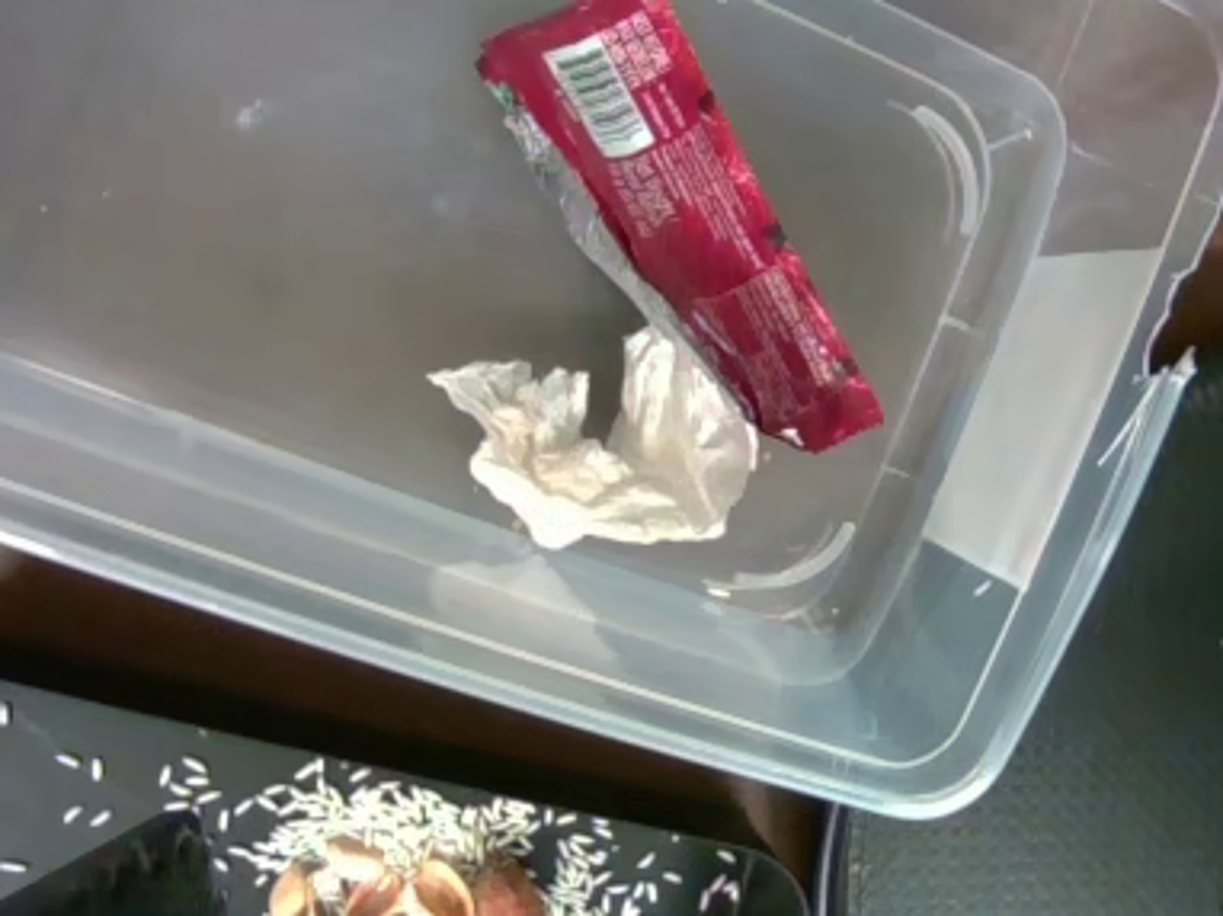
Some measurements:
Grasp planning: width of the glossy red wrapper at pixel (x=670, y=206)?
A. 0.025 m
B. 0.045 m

B

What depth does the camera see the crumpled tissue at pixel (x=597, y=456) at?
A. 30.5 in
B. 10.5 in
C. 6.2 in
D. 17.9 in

B

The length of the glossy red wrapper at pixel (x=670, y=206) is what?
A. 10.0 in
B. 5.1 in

B

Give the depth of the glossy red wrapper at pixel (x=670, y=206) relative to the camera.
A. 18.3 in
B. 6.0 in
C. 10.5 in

C

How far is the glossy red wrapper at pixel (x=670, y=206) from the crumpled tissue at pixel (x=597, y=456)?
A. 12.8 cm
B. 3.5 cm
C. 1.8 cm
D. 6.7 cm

D

